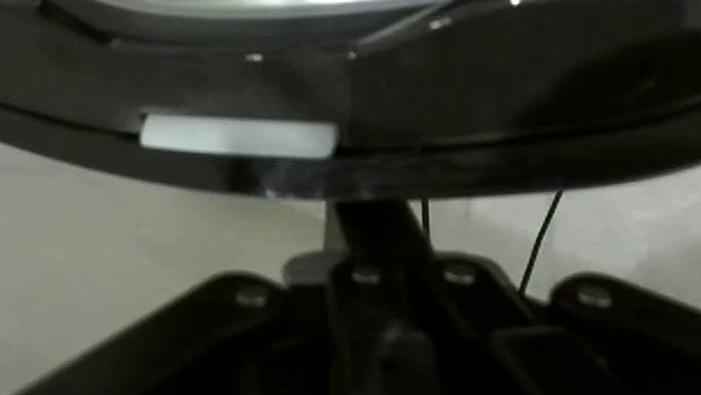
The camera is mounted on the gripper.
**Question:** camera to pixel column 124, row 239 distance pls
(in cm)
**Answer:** 65 cm

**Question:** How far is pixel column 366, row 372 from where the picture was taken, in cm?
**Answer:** 10 cm

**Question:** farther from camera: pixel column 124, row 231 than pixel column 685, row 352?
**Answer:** yes

